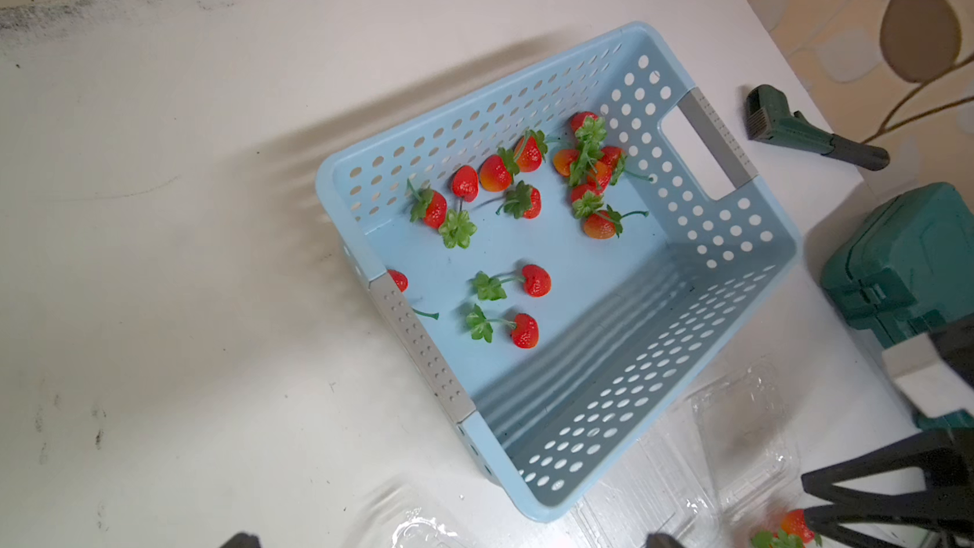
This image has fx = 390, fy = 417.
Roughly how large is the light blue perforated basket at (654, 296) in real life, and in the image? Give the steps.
True size ≈ 20.8 cm
Edges: (473, 93), (671, 400)
Apparent size = √((671 - 473)² + (400 - 93)²) = 365 px
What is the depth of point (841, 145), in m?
0.458
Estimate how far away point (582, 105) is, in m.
0.349
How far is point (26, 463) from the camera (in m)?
0.208
